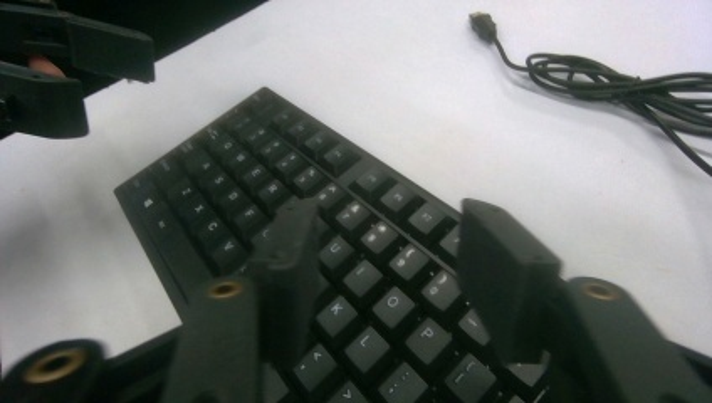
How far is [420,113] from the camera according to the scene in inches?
9.76

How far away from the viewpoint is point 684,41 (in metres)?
0.24

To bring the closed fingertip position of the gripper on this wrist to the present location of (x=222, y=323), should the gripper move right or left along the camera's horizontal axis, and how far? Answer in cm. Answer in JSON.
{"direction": "left", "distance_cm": 3.1}

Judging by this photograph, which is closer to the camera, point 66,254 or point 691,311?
point 691,311

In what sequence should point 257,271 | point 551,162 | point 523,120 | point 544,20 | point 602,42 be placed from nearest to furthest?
point 257,271 < point 551,162 < point 523,120 < point 602,42 < point 544,20

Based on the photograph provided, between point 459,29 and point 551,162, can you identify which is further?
point 459,29

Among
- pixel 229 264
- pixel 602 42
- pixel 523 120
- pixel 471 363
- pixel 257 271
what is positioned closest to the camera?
pixel 257 271

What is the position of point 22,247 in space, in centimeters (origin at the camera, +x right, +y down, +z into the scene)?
(-22.2, 3.0, 24.2)

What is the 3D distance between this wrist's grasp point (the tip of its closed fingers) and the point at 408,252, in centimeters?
5.1

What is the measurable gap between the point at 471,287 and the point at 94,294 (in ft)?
0.70

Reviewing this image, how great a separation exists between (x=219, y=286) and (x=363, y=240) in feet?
0.34

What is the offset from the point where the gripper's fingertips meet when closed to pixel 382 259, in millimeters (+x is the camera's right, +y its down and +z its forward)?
(3, 17, 49)

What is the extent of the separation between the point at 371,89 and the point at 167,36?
11.19 inches

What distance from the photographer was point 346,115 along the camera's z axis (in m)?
0.26

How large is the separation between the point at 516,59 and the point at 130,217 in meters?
0.28

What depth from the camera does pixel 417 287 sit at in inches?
5.92

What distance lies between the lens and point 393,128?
0.799ft

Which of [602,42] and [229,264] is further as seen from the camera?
[602,42]

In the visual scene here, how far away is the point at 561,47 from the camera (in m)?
0.26

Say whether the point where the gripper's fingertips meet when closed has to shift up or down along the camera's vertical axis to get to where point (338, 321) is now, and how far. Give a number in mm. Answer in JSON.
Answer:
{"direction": "down", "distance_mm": 40}

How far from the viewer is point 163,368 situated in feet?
0.21

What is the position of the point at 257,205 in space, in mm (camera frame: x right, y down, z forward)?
(-53, 2, 201)

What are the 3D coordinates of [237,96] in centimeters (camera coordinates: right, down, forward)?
(-9.8, -8.9, 30.4)

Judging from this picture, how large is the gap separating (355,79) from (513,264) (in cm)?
24.2

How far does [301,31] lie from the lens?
0.35 meters

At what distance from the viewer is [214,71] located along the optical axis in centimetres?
33.7

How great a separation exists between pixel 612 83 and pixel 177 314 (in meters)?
0.28
